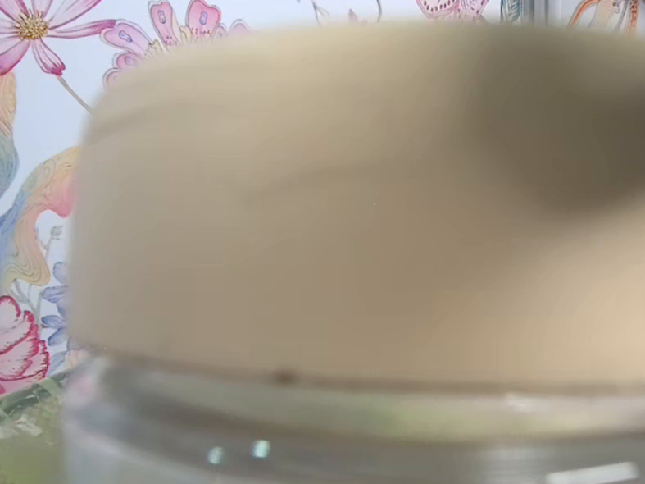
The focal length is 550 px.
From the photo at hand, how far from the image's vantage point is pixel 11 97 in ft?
1.564

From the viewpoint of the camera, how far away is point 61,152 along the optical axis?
50.3cm

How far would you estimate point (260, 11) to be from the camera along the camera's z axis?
56.2 centimetres

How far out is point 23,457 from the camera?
256 millimetres

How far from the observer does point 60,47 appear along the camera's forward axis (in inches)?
19.09

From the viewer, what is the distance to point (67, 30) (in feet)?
1.589

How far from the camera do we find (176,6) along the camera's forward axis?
520 millimetres

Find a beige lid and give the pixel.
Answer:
[456, 201]

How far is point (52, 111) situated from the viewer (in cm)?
49.2

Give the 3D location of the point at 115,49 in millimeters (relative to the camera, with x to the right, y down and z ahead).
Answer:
(-154, -139, 505)
